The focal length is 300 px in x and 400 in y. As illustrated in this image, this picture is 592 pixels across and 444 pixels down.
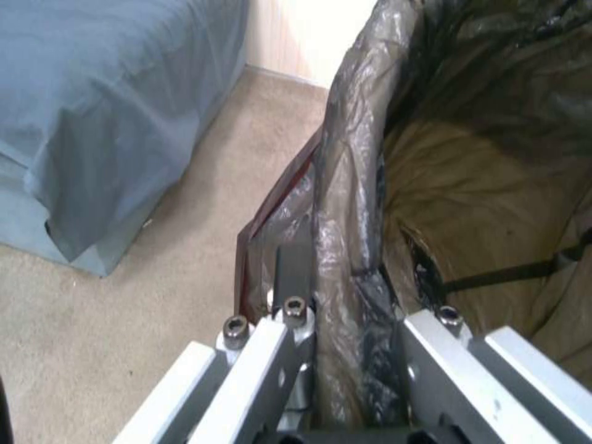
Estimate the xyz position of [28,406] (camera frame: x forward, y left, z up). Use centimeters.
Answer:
(41.4, 36.5, -18.3)

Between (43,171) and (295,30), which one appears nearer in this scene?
(43,171)

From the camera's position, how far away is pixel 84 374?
44.8cm

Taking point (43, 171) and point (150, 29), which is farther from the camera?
point (150, 29)

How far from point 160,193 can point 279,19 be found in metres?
0.700

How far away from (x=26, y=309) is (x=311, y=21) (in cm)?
90.6

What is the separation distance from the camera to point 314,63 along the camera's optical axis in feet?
3.400

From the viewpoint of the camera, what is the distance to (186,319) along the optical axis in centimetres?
51.9

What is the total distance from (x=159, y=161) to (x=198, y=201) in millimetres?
209

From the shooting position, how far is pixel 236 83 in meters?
1.001

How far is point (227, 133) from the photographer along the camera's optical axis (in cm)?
83.8

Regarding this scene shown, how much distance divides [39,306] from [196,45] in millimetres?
434

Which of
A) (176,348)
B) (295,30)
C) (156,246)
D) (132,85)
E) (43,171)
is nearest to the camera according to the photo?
(43,171)

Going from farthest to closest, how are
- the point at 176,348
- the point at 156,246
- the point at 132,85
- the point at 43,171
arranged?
the point at 156,246, the point at 176,348, the point at 132,85, the point at 43,171

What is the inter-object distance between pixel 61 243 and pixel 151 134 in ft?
0.525

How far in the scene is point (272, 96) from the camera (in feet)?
3.249

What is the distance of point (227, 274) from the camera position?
1.909 ft

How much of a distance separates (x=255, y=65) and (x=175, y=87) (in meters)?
0.622

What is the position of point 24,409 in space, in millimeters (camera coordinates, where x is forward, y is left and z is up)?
(412, 369, -185)

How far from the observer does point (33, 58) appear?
1.129 feet

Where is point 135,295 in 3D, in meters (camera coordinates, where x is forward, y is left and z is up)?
(0.529, 0.279, -0.088)

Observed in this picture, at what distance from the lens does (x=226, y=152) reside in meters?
0.789
